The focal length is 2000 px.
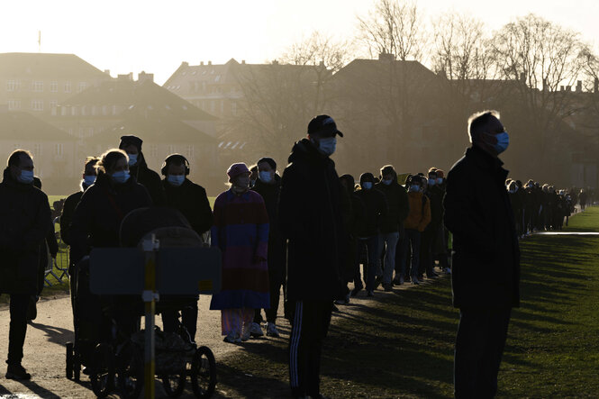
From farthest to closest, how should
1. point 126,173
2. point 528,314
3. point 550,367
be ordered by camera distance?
point 528,314 → point 550,367 → point 126,173

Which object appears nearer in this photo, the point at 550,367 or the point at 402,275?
the point at 550,367

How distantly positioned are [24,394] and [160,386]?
4.05 feet

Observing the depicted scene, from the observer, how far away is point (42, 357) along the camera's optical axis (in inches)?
756

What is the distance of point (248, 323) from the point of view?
69.1 feet

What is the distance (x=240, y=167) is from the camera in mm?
20072

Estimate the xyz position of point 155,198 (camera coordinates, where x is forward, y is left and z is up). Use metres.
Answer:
(18.54, 1.33, 0.01)

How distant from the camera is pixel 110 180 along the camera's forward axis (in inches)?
610

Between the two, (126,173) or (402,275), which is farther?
(402,275)

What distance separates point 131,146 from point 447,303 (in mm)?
10982

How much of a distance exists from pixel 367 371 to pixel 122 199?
3327 mm

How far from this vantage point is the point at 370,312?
2645cm

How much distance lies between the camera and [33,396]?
1526 centimetres

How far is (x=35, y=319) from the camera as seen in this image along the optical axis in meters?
25.1

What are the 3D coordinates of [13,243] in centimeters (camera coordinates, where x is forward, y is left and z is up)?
(1719, 246, -38)

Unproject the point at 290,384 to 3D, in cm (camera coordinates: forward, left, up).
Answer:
(1467, 7, -135)

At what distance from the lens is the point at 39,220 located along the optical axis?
56.9 feet

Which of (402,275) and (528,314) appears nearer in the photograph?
(528,314)

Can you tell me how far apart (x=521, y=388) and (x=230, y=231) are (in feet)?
16.0

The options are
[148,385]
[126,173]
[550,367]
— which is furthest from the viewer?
[550,367]

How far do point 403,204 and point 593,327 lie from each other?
7744 mm

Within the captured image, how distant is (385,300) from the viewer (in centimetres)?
2932

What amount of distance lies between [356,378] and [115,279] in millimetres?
6174
